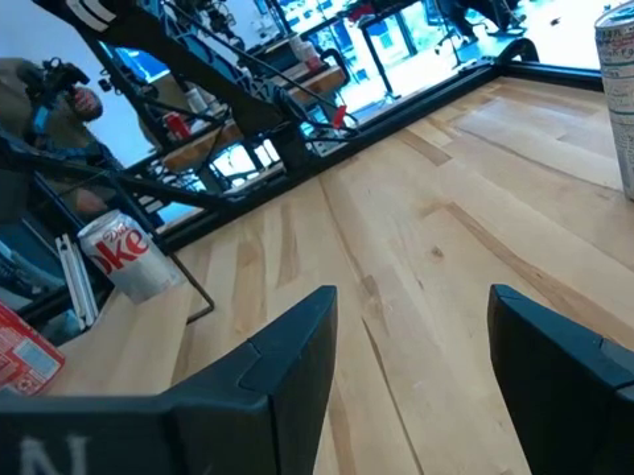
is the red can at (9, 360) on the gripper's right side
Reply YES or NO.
NO
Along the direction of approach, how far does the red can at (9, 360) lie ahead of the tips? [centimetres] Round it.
21
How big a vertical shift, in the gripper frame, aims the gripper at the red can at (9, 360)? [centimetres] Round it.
down by 17
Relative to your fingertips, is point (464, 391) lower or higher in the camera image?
lower
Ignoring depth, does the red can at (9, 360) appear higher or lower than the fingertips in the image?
lower
